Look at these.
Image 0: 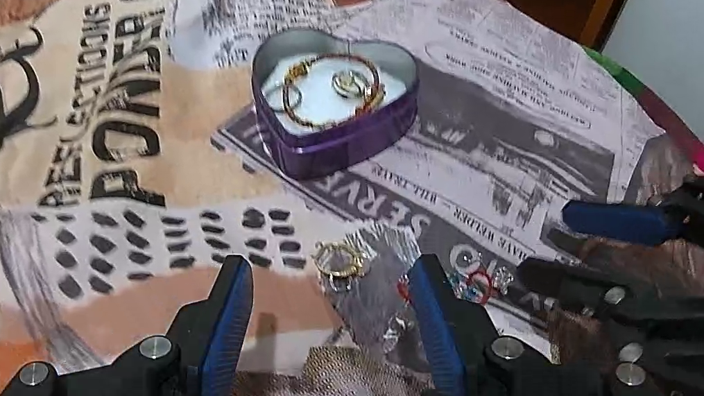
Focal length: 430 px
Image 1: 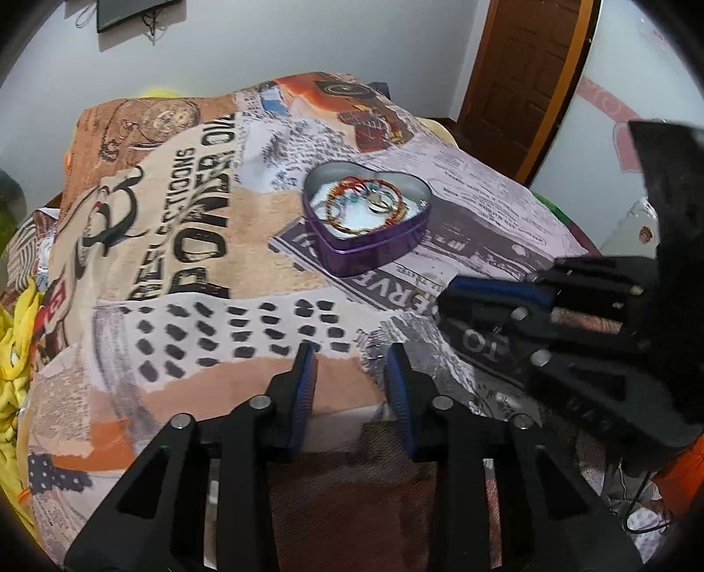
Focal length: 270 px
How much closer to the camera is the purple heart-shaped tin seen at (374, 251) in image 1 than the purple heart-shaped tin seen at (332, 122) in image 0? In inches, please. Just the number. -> 2.1
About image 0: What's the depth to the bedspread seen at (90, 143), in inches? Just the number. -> 8.0
